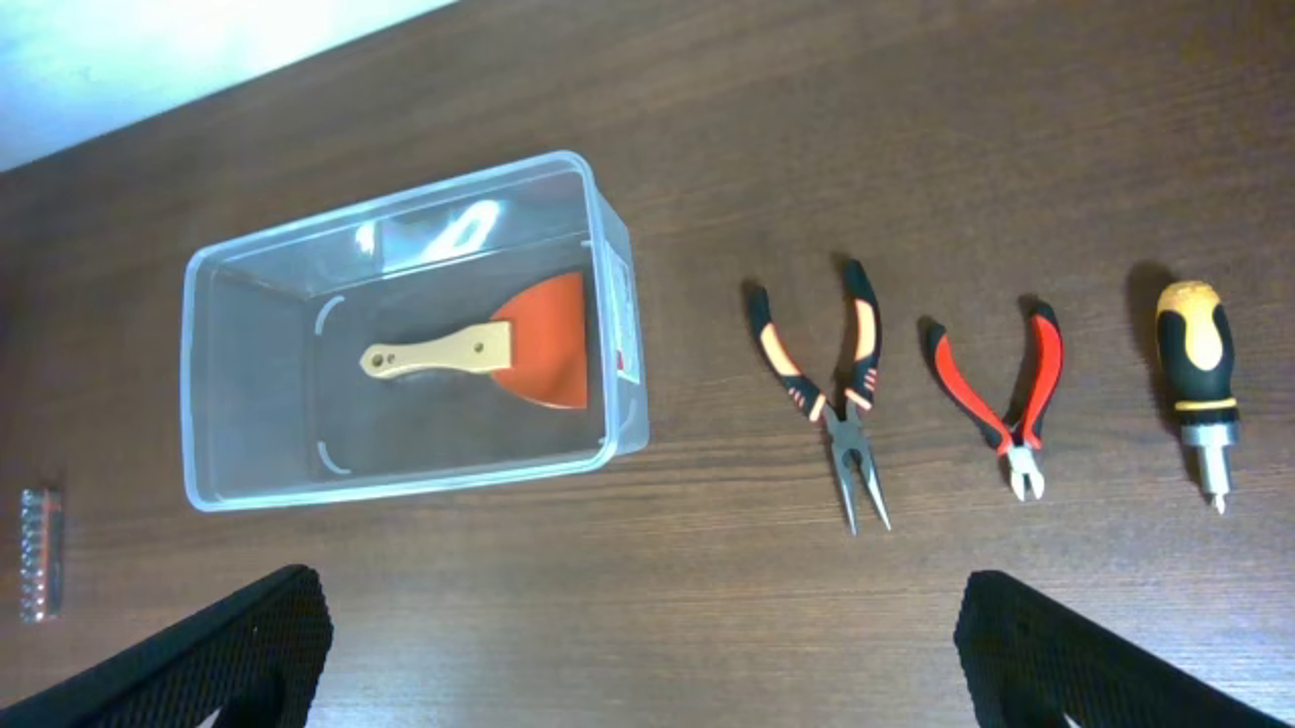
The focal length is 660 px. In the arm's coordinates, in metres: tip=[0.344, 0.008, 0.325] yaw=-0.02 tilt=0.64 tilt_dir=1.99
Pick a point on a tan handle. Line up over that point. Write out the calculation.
Tan handle: pixel (474, 350)
Spot straight below the gripper: (806, 492)
Gap right in the picture: about -0.229 m
Gap up in the picture: about 0.096 m
Picture right, in the arm's axes = (cos(yaw), sin(yaw)) = (cos(-0.02), sin(-0.02)) = (1.000, -0.020)
Picture up, in the arm's axes = (-sin(yaw), cos(yaw)) = (0.020, 1.000)
Move = gap right * picture right + gap up * picture up = -0.229 * (1.000, -0.020) + 0.096 * (0.020, 1.000) = (-0.227, 0.101) m
Target = tip + move = (0.344, 0.008) + (-0.227, 0.101) = (0.117, 0.109) m
Length of the move = sqrt((-0.227)^2 + 0.101^2) = 0.248 m
Lined up to begin with (within 0.02 m)? 0.248 >= 0.02, so no
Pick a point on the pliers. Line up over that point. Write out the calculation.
Pliers: pixel (852, 447)
Spot straight below the gripper: (806, 492)
Gap right in the picture: about 0.028 m
Gap up in the picture: about 0.028 m
Picture right, in the arm's axes = (cos(yaw), sin(yaw)) = (cos(-0.02), sin(-0.02)) = (1.000, -0.020)
Picture up, in the arm's axes = (-sin(yaw), cos(yaw)) = (0.020, 1.000)
Move = gap right * picture right + gap up * picture up = 0.028 * (1.000, -0.020) + 0.028 * (0.020, 1.000) = (0.029, 0.027) m
Target = tip + move = (0.344, 0.008) + (0.029, 0.027) = (0.373, 0.035) m
Length of the move = sqrt(0.029^2 + 0.027^2) = 0.040 m
Lined up to begin with (within 0.02 m)? 0.040 >= 0.02, so no
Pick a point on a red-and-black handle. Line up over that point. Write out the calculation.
Red-and-black handle: pixel (806, 395)
Spot straight below the gripper: (806, 492)
Gap right in the picture: about 0.003 m
Gap up in the picture: about 0.059 m
Picture right, in the arm's axes = (cos(yaw), sin(yaw)) = (cos(-0.02), sin(-0.02)) = (1.000, -0.020)
Picture up, in the arm's axes = (-sin(yaw), cos(yaw)) = (0.020, 1.000)
Move = gap right * picture right + gap up * picture up = 0.003 * (1.000, -0.020) + 0.059 * (0.020, 1.000) = (0.004, 0.059) m
Target = tip + move = (0.344, 0.008) + (0.004, 0.059) = (0.348, 0.067) m
Length of the move = sqrt(0.004^2 + 0.059^2) = 0.059 m
Lined up to begin with (within 0.02 m)? 0.059 >= 0.02, so no
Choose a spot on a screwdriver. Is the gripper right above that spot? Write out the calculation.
Screwdriver: pixel (1194, 334)
Spot straight below the gripper: (806, 492)
Gap right in the picture: about 0.199 m
Gap up in the picture: about 0.084 m
Picture right, in the arm's axes = (cos(yaw), sin(yaw)) = (cos(-0.02), sin(-0.02)) = (1.000, -0.020)
Picture up, in the arm's axes = (-sin(yaw), cos(yaw)) = (0.020, 1.000)
Move = gap right * picture right + gap up * picture up = 0.199 * (1.000, -0.020) + 0.084 * (0.020, 1.000) = (0.201, 0.080) m
Target = tip + move = (0.344, 0.008) + (0.201, 0.080) = (0.545, 0.088) m
Length of the move = sqrt(0.201^2 + 0.080^2) = 0.216 m
Lined up (within 0.02 m)? 0.216 >= 0.02, so no
